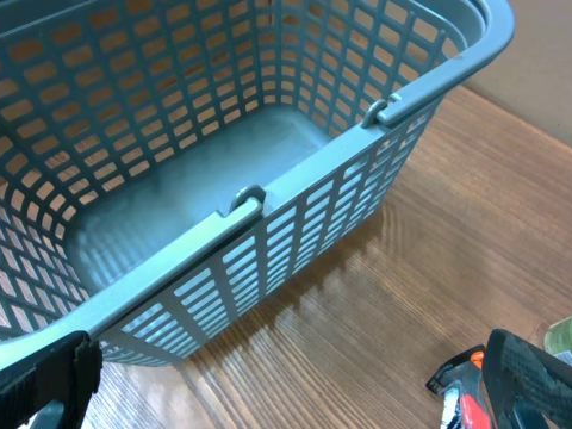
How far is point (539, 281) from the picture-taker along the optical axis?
18.32 inches

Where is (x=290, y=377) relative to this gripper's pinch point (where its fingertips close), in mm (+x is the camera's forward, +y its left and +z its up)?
(316, -4, -140)

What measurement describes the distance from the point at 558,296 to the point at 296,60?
0.437 metres

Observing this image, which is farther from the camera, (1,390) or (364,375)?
(364,375)

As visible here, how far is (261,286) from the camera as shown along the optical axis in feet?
1.205

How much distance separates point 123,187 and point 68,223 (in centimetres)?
7.6

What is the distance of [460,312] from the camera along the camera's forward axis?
446 millimetres

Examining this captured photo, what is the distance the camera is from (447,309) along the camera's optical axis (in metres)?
0.448

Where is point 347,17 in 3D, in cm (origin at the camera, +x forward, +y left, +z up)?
(40.7, -6.5, 20.9)

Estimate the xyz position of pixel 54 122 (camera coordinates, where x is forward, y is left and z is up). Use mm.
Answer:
(387, 232, 92)

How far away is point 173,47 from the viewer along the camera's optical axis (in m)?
0.419

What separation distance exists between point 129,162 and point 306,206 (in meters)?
0.292

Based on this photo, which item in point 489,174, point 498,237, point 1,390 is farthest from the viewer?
point 489,174

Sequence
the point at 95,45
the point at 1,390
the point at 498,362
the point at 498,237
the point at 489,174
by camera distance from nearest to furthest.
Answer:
the point at 1,390
the point at 498,362
the point at 95,45
the point at 498,237
the point at 489,174

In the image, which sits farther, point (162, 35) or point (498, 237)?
point (498, 237)

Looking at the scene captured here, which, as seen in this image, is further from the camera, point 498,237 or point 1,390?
point 498,237

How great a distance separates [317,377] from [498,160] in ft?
1.346

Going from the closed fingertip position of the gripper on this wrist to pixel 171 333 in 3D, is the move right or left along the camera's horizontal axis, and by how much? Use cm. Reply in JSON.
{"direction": "left", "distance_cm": 8.8}

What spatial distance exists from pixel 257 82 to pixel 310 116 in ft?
0.282

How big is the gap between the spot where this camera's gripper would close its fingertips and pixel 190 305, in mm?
192

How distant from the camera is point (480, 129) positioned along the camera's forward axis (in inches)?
23.61

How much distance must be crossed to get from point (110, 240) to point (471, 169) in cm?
50.0

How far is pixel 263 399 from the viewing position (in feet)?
1.313

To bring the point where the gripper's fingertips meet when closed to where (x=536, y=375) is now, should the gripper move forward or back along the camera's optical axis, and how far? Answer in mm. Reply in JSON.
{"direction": "back", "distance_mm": 22}

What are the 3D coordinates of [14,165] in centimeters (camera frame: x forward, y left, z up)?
(38.1, 26.7, 4.9)

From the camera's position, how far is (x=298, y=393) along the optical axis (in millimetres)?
403

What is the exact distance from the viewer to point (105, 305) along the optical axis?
0.548ft
